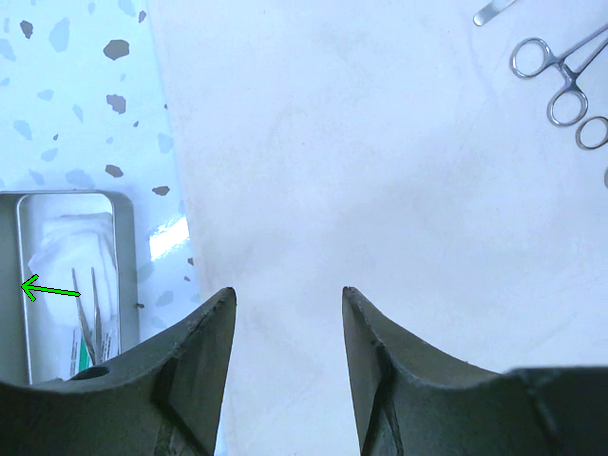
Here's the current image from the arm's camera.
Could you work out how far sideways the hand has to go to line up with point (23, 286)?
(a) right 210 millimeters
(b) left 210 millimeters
b
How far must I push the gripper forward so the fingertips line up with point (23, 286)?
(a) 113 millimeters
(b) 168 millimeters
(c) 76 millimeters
c
